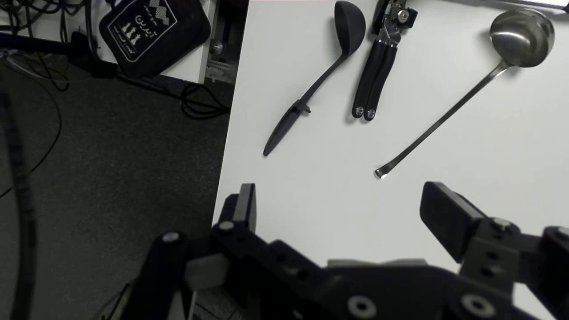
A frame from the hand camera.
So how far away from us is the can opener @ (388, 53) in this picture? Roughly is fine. 50 centimetres
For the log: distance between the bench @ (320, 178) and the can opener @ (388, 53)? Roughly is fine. 26 centimetres
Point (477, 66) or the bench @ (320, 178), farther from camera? the bench @ (320, 178)
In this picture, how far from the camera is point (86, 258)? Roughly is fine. 195 centimetres
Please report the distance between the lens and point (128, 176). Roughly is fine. 173 centimetres
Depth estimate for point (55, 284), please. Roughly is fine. 209 centimetres
